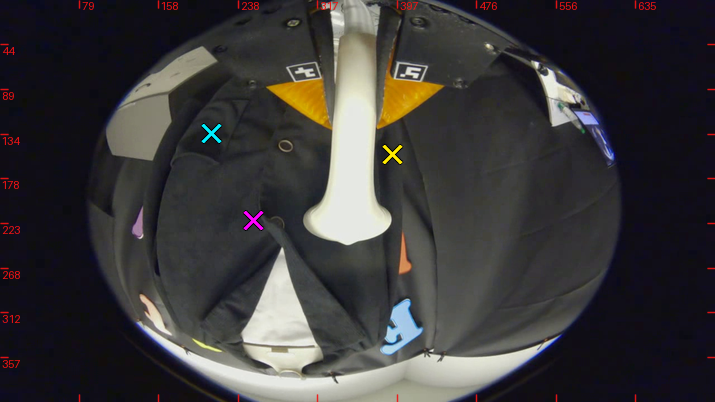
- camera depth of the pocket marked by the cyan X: 19 centimeters
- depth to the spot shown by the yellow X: 37 centimeters
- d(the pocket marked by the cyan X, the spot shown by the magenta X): 17 centimeters
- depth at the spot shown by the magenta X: 20 centimeters
